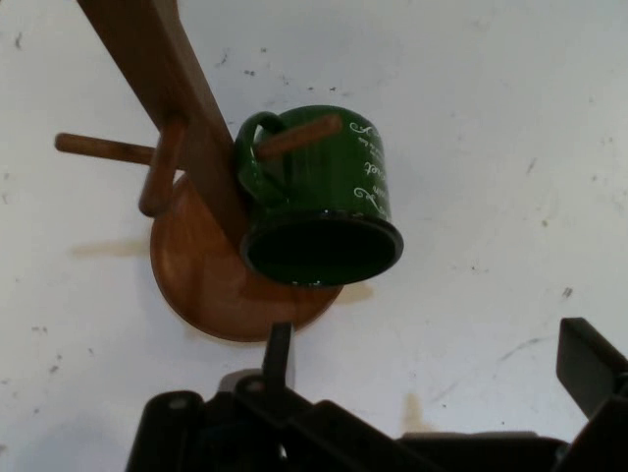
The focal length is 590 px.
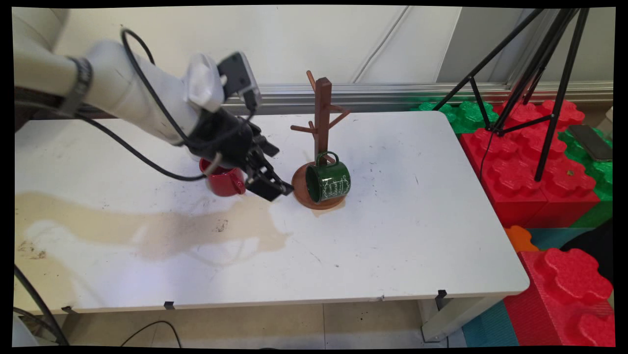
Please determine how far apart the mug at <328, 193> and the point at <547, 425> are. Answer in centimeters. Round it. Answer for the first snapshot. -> 21 centimeters.
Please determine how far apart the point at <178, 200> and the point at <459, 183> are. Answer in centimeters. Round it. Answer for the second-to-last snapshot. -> 21 centimeters.
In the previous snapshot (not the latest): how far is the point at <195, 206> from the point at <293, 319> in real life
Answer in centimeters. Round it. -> 11 centimeters.
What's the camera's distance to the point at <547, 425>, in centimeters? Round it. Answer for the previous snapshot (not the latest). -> 38 centimeters.
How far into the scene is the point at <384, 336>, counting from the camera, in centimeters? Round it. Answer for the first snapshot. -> 41 centimeters.
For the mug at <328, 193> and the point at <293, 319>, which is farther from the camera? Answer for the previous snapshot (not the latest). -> The point at <293, 319>.
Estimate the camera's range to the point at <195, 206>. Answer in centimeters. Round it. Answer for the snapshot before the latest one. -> 44 centimeters.
